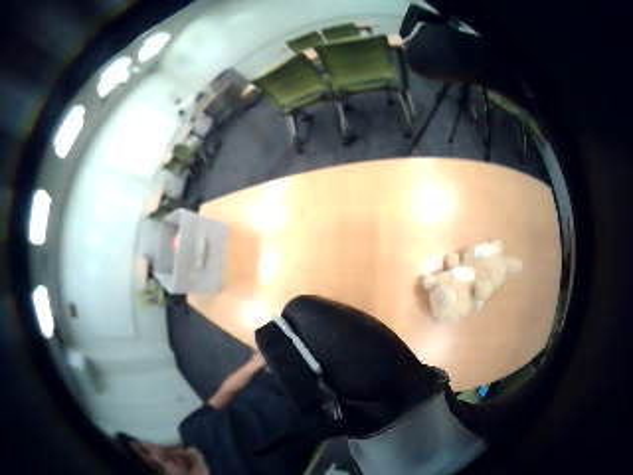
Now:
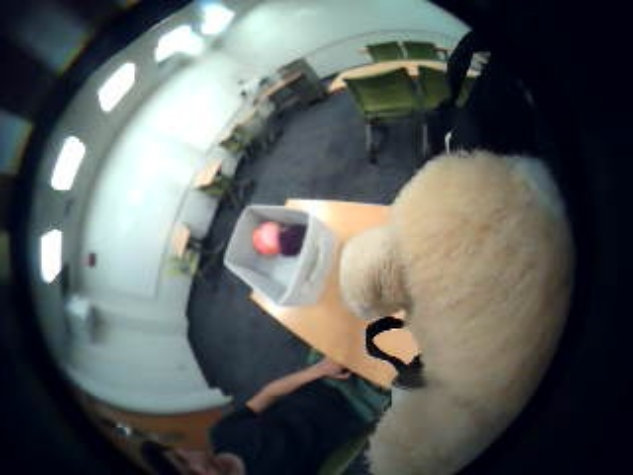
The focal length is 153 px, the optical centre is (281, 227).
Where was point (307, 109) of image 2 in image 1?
[241, 117]
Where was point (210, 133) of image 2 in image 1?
[154, 158]
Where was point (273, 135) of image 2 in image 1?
[213, 148]
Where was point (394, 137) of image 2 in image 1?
[318, 123]
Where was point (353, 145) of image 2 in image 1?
[281, 141]
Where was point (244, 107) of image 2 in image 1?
[183, 126]
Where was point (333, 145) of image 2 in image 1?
[264, 146]
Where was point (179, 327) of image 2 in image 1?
[166, 359]
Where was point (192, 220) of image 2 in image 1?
[150, 249]
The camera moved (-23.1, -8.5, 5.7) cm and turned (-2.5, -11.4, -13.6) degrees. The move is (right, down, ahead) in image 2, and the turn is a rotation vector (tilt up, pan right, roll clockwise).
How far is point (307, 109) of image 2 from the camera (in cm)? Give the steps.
Same point in image 1: (241, 117)
Lens distortion: too large to triangulate
Estimated depth ≈ 238.0 cm
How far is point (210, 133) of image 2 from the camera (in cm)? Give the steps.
Same point in image 1: (154, 158)
Lens distortion: too large to triangulate
Estimated depth ≈ 257.5 cm
